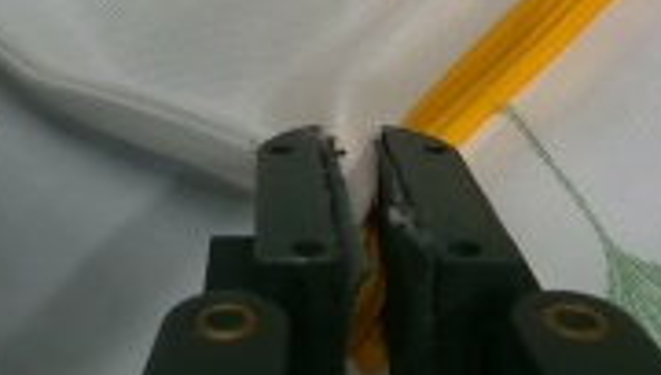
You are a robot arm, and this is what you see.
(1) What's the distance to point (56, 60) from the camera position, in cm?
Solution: About 11.4cm.
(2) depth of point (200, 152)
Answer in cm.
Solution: About 10.5cm.
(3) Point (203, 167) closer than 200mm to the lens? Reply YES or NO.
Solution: YES.
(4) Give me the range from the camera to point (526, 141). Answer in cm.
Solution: About 12.3cm.
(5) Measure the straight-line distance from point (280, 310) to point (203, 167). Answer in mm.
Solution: About 39mm.
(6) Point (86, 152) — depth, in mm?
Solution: About 106mm.
